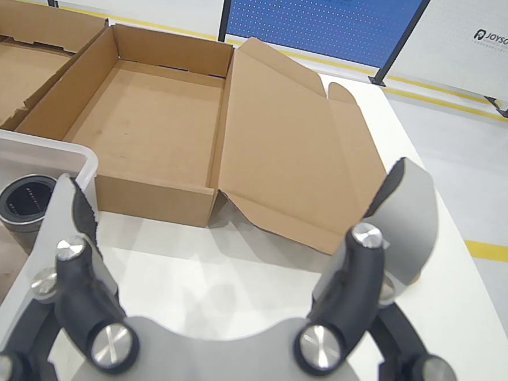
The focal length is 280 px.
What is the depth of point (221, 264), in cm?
28.3
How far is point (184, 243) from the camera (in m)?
0.292
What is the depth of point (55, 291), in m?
0.073
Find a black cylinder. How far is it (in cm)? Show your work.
Position in the image: (22, 204)
Edge pixels: (11, 234), (32, 174)
Size in the image = sqrt((32 - 11)^2 + (234 - 174)^2) = 64 px
Actual size: about 5.2 cm
Distance from the camera = focal length * actual size / size in the image = 280 * 5.2 / 64 = 22.8 cm
